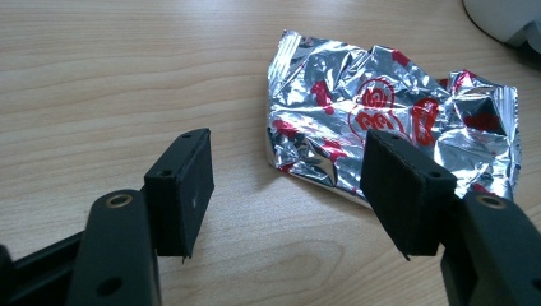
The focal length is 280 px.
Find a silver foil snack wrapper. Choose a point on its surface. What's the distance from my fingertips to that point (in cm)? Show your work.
Where the fingertips would meet: at (282, 141), depth ≈ 10.8 cm
Silver foil snack wrapper: at (346, 89), depth ≈ 16.4 cm
Forward = object depth - fingertip depth = 16.4 - 10.8 = 5.6 cm
Right of the fingertips ≈ 4.0 cm
Down from the fingertips ≈ -3.3 cm
Straight-line distance = sqrt(forward^2 + right^2 + down^2) = sqrt(5.6^2 + 4.0^2 + (-3.3)^2) = 7.6 cm
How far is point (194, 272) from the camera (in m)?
0.11
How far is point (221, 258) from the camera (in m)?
0.12
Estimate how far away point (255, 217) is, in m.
0.13
